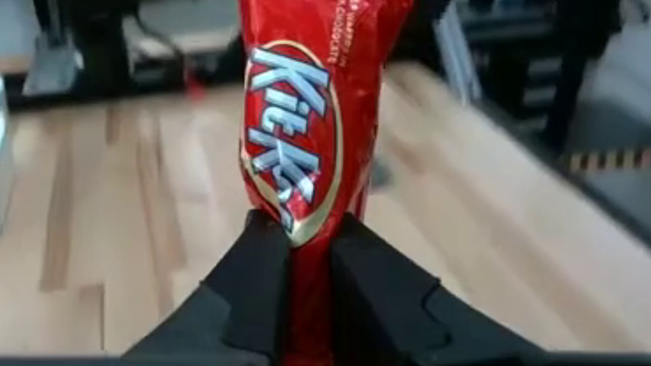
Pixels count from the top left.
- range to the point at <162, 141>: 52 centimeters.
- camera-nearest of the point at <474, 124> and the point at <636, 92>: The point at <474, 124>.
- the point at <148, 90> or the point at <243, 197> farther away: The point at <148, 90>.
- the point at <6, 275> z-depth: 37 centimeters.
- camera depth of the point at <259, 256>: 9 centimeters.
